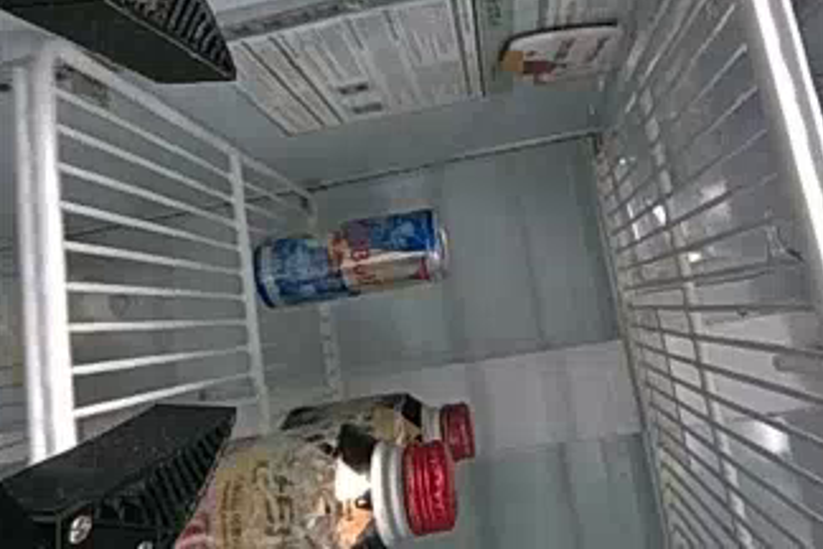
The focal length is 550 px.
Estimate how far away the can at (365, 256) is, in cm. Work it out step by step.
Physical size ~ 13.0 cm
Endpoints: (258, 277), (442, 241)
Size in pixels = sqrt((442 - 258)**2 + (277 - 241)**2) = 187 px
Distance = focal length * physical size / size in pixels = 550 * 13.0 / 187 = 38.2 cm
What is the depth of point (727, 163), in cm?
25.6
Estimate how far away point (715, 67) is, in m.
0.255
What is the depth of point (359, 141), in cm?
43.7
